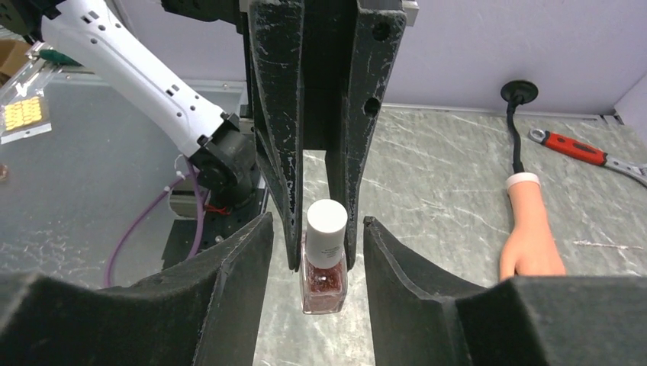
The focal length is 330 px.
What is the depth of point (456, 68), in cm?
66.4
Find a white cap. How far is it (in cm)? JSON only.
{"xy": [326, 215], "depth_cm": 12.9}
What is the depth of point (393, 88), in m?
0.708
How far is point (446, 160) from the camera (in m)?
0.600
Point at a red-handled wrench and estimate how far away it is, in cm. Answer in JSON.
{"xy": [562, 144], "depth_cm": 61.3}
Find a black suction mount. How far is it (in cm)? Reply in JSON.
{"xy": [519, 91], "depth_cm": 64.5}
